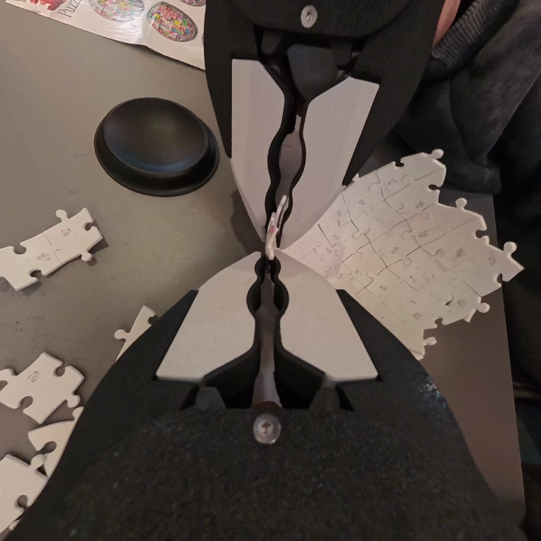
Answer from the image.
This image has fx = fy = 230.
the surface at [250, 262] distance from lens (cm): 11.3
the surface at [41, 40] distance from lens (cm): 18.4
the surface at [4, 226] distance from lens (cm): 14.2
